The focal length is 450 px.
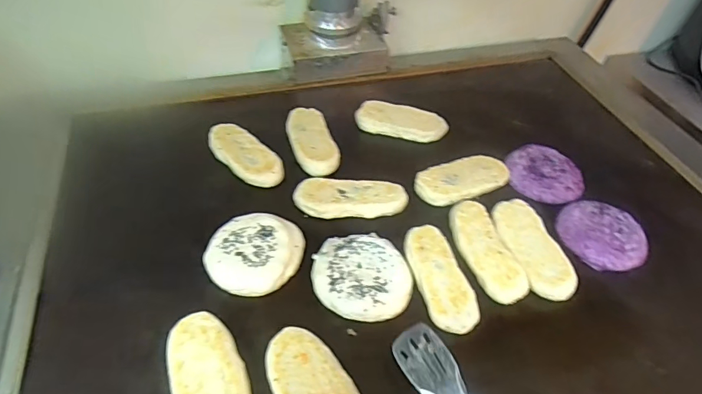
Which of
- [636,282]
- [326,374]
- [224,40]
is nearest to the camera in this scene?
[326,374]

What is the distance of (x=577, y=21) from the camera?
1094 mm

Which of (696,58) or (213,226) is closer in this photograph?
(213,226)

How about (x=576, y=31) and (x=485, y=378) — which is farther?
(x=576, y=31)

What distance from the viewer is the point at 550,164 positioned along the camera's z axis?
710 millimetres

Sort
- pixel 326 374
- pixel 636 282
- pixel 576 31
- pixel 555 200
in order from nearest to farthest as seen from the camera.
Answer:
pixel 326 374 → pixel 636 282 → pixel 555 200 → pixel 576 31

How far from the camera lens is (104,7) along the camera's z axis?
0.815 metres

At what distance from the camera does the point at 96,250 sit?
22.65 inches

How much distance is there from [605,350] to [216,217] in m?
0.519

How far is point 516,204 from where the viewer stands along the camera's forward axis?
0.646 m

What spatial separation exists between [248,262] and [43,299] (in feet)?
0.803

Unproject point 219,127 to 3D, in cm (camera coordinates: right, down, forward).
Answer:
(-21.4, -11.3, 72.8)

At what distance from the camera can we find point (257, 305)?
0.545 metres

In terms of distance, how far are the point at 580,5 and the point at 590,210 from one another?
0.671 metres

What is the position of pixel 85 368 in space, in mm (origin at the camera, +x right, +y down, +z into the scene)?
(-286, 185, 483)

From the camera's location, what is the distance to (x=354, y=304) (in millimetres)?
528

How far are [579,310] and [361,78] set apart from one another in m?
0.565

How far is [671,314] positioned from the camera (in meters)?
0.564

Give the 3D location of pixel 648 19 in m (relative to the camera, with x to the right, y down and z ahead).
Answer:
(0.826, -0.493, 1.243)

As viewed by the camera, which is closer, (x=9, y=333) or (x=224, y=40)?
(x=9, y=333)

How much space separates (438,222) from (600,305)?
22.9cm

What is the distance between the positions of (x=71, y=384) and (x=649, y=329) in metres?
0.665

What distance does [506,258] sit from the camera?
1.889ft
